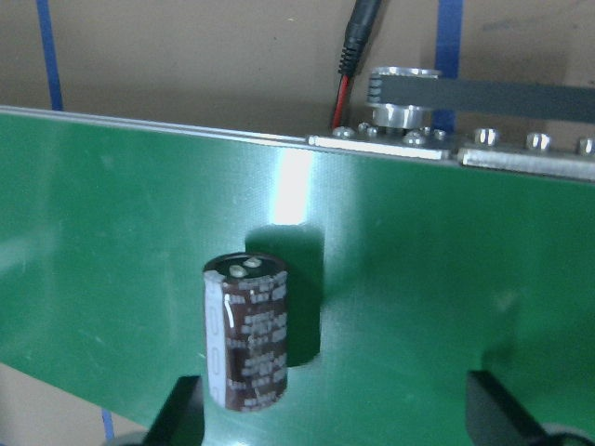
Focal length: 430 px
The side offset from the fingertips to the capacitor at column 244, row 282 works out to 0.030 m left.
